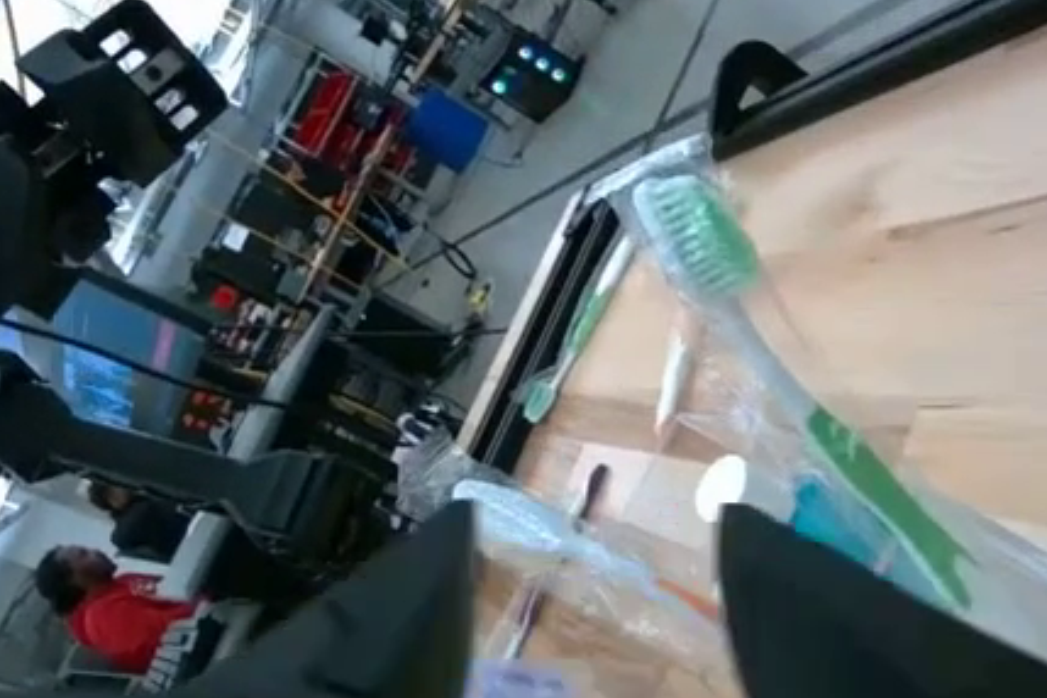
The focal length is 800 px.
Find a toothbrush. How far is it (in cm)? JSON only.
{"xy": [704, 250], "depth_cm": 17.3}
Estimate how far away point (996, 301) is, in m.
0.305
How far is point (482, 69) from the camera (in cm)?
494.7
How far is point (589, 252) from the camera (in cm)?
67.3
